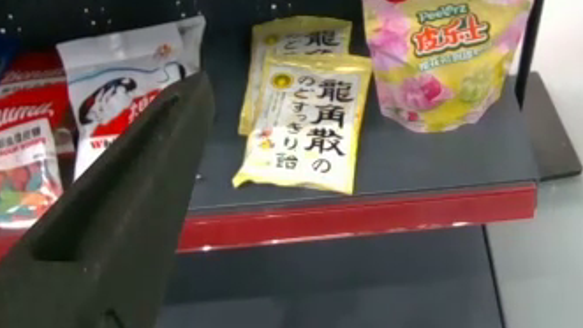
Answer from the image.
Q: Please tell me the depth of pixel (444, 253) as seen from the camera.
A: Along the camera's viewing axis, pixel (444, 253) is 1046 millimeters out.
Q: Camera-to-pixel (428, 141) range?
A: From the lens, pixel (428, 141) is about 678 millimeters away.
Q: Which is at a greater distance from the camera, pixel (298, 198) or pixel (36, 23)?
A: In terms of distance to the camera, between pixel (298, 198) and pixel (36, 23) the larger belongs to pixel (36, 23).
